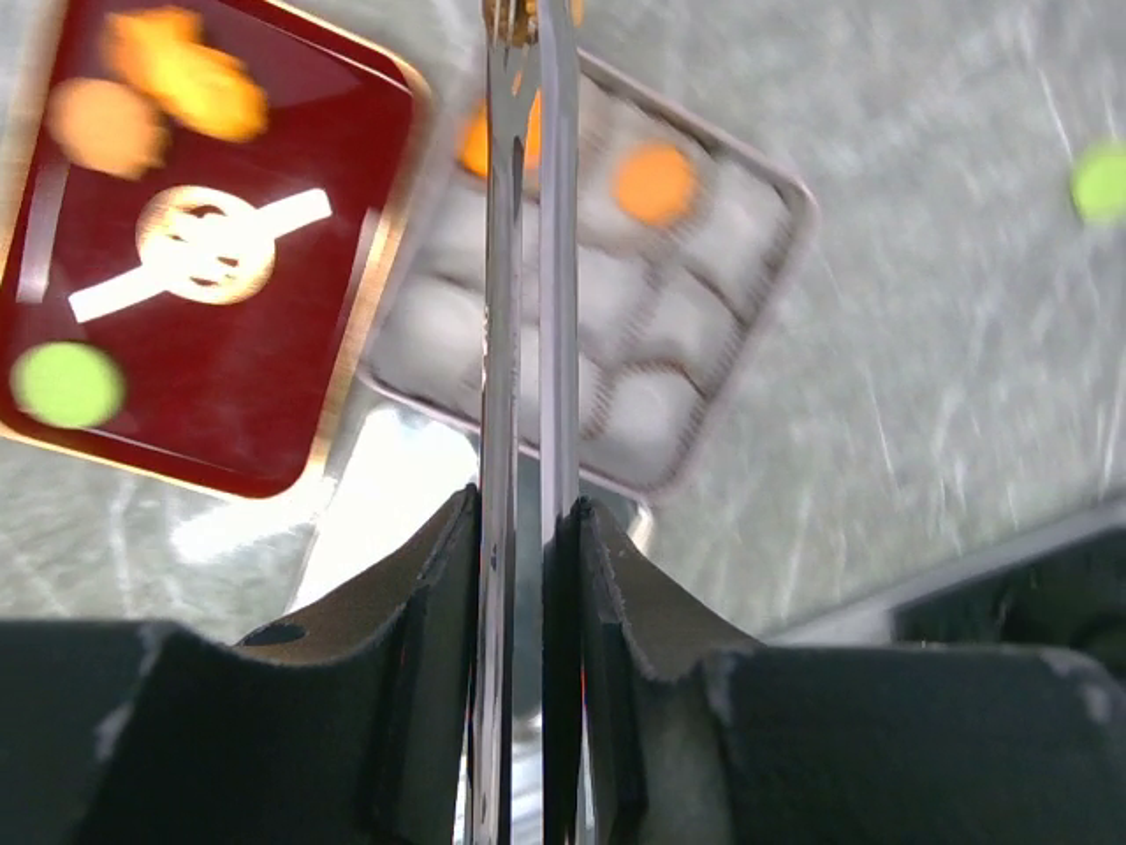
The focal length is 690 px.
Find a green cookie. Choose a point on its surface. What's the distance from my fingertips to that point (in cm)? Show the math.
Where the fingertips would meet: at (533, 509), depth ≈ 14.9 cm
Green cookie: at (67, 382), depth ≈ 34.2 cm
Forward = object depth - fingertip depth = 34.2 - 14.9 = 19.3 cm
Right of the fingertips ≈ -24.2 cm
Down from the fingertips ≈ -4.0 cm
Total distance = √(forward² + right² + down²) = √(19.3² + (-24.2)² + (-4.0)²) = 31.2 cm
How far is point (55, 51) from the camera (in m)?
0.31
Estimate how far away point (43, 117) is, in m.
0.32
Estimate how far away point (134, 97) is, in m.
0.31
